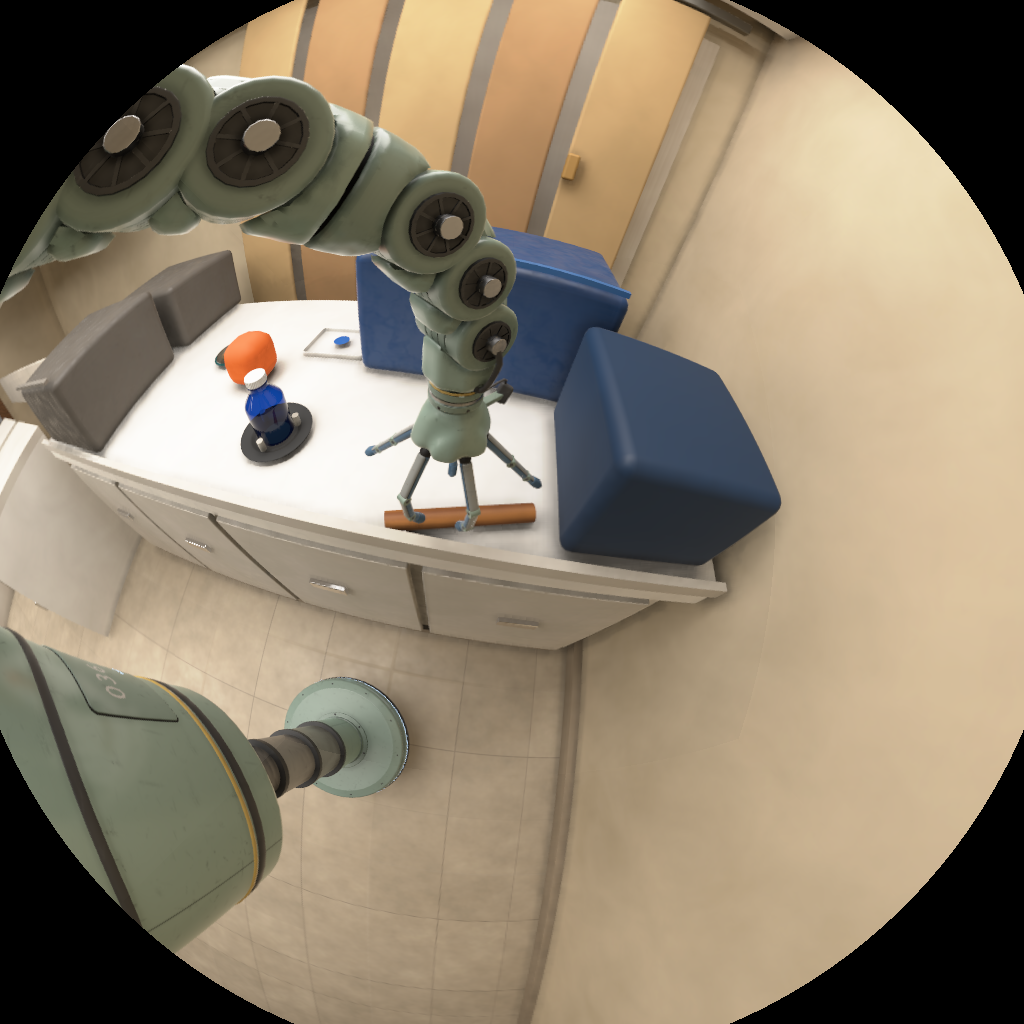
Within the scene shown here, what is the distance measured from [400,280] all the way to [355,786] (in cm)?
126.3

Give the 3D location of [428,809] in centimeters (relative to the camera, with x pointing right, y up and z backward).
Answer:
(-33.1, -118.1, -93.1)

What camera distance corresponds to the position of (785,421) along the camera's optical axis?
19.82 inches

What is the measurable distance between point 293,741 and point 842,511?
110.3cm

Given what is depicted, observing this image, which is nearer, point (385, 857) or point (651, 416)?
point (651, 416)

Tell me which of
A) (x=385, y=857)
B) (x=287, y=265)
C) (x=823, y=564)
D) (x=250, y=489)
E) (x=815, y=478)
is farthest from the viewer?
(x=287, y=265)

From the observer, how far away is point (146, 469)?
465 millimetres

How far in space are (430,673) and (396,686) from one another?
155mm

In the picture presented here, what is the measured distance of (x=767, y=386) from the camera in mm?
555

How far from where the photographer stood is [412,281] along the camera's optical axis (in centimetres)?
17.9

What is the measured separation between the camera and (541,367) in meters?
0.71

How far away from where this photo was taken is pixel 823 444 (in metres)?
0.41

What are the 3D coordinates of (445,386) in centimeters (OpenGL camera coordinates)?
(-6.1, 11.5, -28.9)

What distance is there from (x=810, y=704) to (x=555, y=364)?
839mm

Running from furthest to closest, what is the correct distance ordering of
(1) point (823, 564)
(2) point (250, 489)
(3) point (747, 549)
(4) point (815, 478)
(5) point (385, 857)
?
(5) point (385, 857)
(3) point (747, 549)
(2) point (250, 489)
(4) point (815, 478)
(1) point (823, 564)

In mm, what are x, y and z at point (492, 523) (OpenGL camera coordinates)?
(-33, -20, -575)

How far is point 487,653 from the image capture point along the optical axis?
1.34 m

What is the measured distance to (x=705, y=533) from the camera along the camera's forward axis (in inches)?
19.73

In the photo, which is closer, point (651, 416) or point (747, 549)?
point (651, 416)

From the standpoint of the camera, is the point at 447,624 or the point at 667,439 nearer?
the point at 667,439

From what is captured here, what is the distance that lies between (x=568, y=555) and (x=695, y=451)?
28.6 centimetres

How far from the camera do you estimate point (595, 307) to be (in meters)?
0.57

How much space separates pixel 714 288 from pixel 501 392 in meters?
0.89
